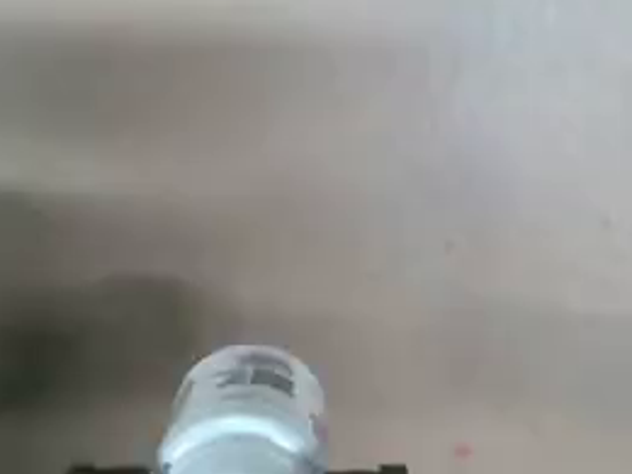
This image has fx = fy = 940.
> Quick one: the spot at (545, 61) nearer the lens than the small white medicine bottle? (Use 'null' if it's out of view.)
no
